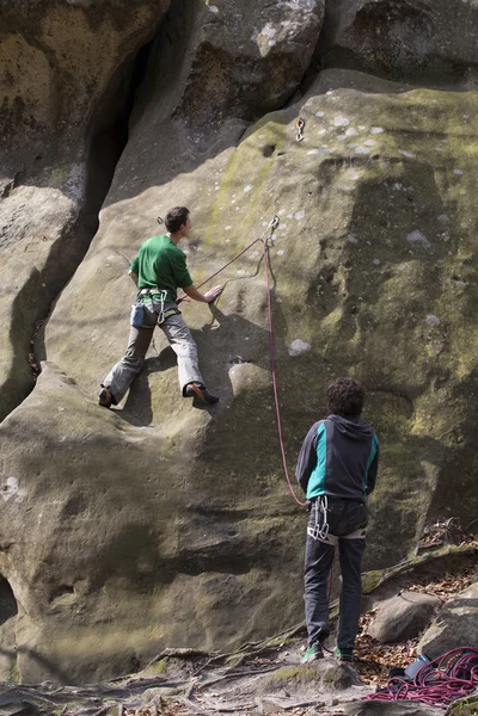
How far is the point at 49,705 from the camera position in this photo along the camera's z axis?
599 cm

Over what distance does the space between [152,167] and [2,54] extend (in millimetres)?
2115

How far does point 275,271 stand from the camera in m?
8.52

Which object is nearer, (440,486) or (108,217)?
(440,486)

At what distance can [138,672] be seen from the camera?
7.03 m

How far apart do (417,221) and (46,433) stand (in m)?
3.77

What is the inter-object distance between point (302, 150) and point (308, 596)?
4668 millimetres

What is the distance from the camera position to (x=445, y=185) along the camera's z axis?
891 centimetres

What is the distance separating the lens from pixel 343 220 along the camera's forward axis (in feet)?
28.2

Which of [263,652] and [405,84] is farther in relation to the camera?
[405,84]

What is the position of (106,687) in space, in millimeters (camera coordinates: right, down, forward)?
(-909, 2275, 6656)

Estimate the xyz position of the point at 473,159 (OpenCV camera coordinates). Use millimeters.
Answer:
(2209, -1872, 9094)

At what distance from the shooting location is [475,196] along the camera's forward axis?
8844mm

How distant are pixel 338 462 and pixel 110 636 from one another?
2348 mm

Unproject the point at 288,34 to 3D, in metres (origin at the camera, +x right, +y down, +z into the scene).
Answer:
(0.51, -3.36, 10.02)

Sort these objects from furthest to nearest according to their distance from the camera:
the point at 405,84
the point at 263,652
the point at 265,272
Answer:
1. the point at 405,84
2. the point at 265,272
3. the point at 263,652

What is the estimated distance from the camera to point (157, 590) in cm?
737

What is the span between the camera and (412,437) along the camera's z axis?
7.82 meters

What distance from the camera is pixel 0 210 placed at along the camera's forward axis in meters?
10.6

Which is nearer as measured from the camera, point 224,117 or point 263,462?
point 263,462

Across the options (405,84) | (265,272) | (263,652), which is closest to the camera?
(263,652)

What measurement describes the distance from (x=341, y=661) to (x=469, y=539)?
2082 mm

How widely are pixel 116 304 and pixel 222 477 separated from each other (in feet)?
7.28
